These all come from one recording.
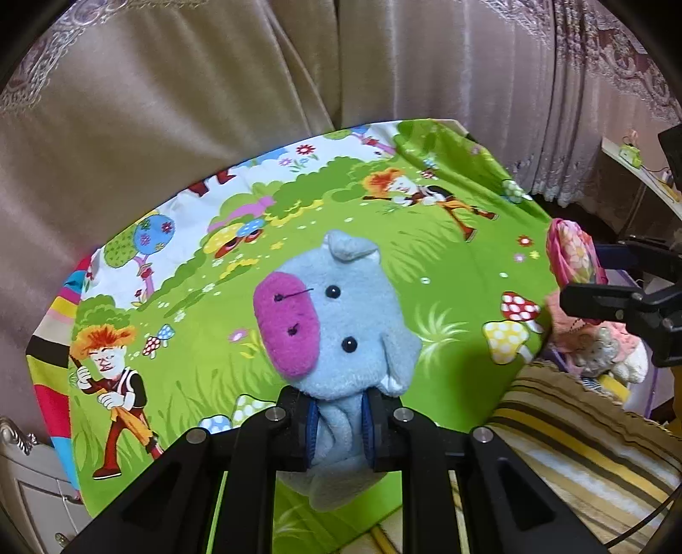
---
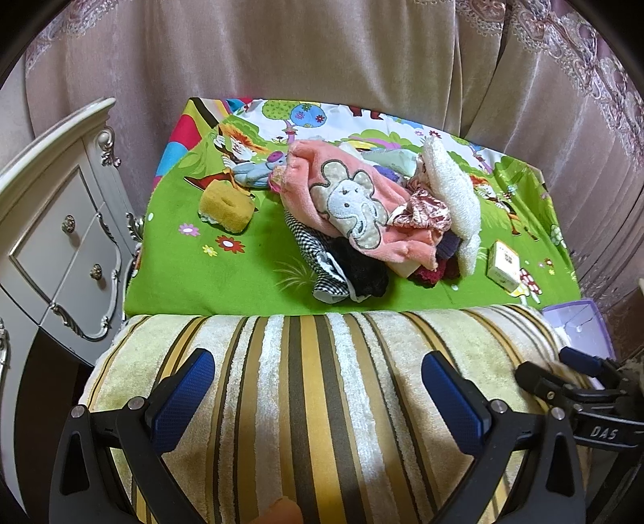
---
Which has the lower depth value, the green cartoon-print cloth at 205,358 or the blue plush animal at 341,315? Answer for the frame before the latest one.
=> The blue plush animal
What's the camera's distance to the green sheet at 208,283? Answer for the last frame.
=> 23 cm
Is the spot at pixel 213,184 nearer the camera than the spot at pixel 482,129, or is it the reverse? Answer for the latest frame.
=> The spot at pixel 213,184
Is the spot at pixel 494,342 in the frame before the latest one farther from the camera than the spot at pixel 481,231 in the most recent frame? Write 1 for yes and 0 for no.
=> 0
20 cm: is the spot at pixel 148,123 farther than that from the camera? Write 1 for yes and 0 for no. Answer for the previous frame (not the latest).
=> 1
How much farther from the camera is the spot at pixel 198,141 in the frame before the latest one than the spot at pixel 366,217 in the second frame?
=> 21 cm
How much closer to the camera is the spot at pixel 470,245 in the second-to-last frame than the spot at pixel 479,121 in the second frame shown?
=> 21 cm
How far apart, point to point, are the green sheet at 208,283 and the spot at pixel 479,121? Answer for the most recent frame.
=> 88 cm
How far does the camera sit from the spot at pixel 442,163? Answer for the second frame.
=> 19 cm
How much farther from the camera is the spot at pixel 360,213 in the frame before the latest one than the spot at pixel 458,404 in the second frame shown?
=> 36 cm
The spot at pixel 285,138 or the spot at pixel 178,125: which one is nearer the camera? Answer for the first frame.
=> The spot at pixel 178,125
